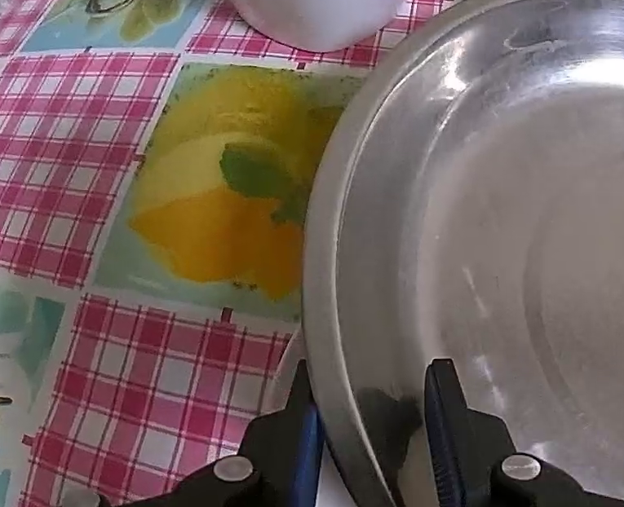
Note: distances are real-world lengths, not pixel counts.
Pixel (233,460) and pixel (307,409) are 2.1 cm apart.
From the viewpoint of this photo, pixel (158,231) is 18.9 cm away.
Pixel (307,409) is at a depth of 9.5 cm.
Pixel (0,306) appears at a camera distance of 18.2 cm.
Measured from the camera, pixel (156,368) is 16.7 cm away.
